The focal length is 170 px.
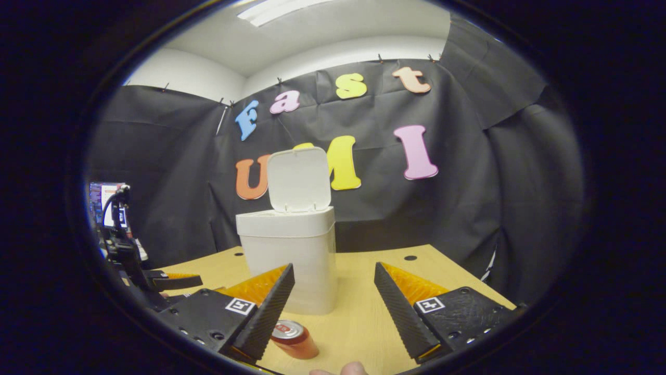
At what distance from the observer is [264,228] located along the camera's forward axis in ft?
0.978

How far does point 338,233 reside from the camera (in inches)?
31.02

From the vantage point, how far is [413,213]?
0.706m

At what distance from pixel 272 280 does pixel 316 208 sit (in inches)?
14.51

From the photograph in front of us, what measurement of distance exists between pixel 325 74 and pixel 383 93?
492mm

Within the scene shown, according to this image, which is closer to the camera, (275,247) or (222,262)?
(275,247)

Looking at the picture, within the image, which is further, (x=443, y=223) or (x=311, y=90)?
(x=311, y=90)

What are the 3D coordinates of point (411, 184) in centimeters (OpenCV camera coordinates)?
(34.6, -4.8, 69.4)

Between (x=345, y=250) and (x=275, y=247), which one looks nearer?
(x=275, y=247)

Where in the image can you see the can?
[294, 338]

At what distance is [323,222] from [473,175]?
77.0 centimetres

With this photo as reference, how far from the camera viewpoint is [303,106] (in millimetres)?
916

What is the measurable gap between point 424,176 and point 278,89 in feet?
4.140

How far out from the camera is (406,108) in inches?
28.10

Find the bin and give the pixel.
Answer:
(291, 260)

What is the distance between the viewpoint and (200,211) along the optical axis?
90.9cm

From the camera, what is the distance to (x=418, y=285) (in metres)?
0.093

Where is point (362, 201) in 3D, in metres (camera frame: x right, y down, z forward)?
(0.128, 0.042, 0.766)

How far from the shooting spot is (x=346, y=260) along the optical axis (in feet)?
2.286
